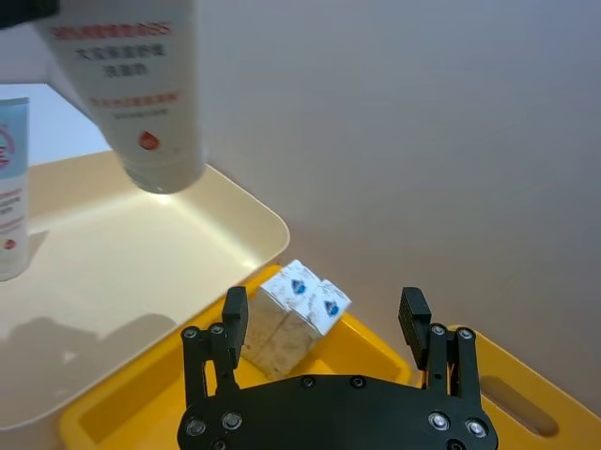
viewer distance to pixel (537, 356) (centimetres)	34
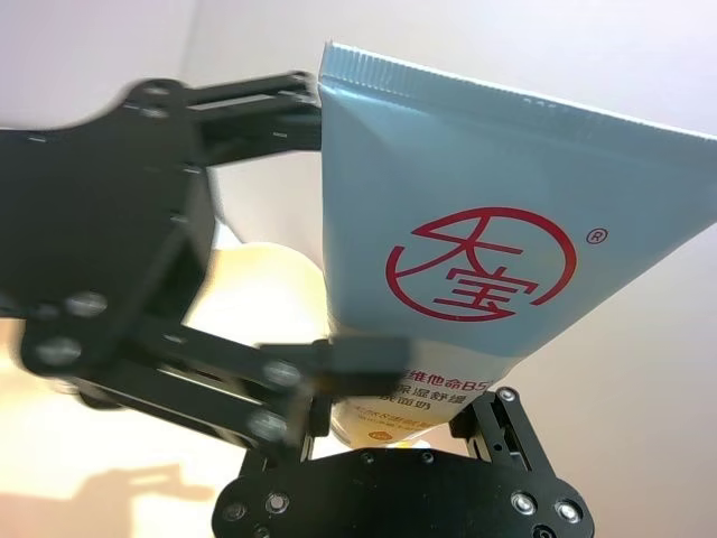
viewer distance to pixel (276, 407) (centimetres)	11
